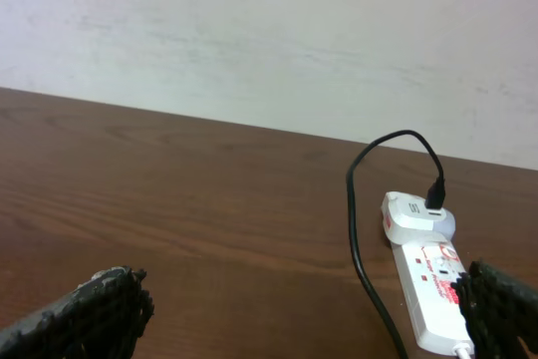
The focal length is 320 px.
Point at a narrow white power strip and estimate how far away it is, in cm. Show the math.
Pixel: (419, 228)
Endpoints: (400, 280), (463, 267)
Size in the image = sqrt((463 - 400)^2 + (280 - 267)^2) = 64 px
Physical size: about 6.4 cm
Distance from the camera = focal length * physical size / size in the image = 320 * 6.4 / 64 = 32.0 cm
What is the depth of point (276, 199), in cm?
42.9
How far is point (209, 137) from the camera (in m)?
0.56
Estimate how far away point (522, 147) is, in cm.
61.9
